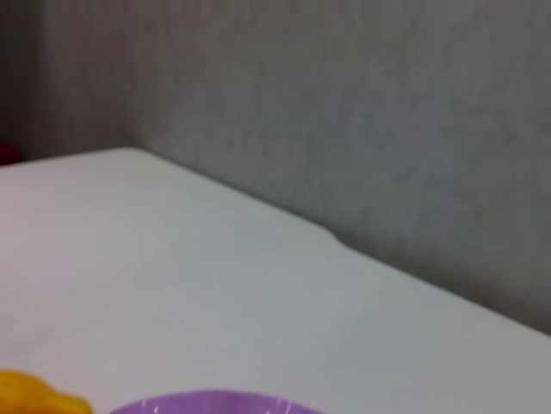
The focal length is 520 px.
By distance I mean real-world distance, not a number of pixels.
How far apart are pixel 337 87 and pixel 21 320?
1.362ft

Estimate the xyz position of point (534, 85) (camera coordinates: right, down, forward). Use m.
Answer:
(0.235, -0.114, 0.490)

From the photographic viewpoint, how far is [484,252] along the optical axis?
57.1cm

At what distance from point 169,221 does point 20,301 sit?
0.227 m

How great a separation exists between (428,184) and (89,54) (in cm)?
62.6

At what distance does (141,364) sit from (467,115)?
0.391 meters

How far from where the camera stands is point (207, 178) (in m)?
0.818

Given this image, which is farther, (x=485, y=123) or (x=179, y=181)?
(x=179, y=181)

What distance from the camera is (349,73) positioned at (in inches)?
24.04

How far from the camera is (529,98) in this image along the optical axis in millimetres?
497

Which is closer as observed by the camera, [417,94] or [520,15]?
[520,15]

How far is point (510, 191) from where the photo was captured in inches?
20.95

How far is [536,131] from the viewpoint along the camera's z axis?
0.500m

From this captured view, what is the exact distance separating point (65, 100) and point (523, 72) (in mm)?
811

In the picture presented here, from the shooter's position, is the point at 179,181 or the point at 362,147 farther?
the point at 179,181

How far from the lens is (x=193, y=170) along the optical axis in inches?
32.61

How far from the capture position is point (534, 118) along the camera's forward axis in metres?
0.498

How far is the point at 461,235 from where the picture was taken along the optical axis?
0.581 metres

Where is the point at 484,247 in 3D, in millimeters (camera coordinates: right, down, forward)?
(220, 43, 569)

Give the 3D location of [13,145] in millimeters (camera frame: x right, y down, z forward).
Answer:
(-588, -138, 1155)

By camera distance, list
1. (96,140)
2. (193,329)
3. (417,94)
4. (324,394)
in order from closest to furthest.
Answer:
(324,394) → (193,329) → (417,94) → (96,140)

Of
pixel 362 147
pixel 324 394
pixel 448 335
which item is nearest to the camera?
pixel 324 394

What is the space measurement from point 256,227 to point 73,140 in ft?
1.751
